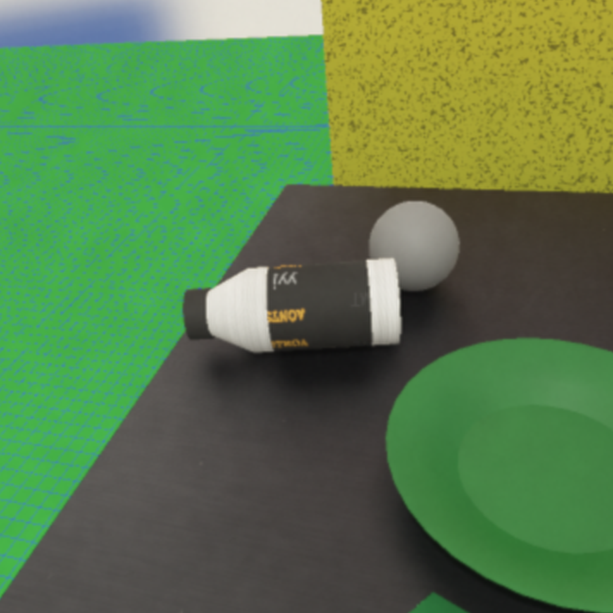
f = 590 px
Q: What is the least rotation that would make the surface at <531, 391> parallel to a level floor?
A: ~29°
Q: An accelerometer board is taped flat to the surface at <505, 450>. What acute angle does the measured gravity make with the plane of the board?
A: ~90°
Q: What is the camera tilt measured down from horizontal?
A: ~35°
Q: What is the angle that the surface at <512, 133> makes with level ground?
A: ~90°
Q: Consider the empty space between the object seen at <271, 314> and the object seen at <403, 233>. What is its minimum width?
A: ~0.006 m
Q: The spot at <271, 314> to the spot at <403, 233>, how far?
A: ~0.097 m
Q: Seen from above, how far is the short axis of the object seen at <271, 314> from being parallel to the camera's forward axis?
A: ~1°
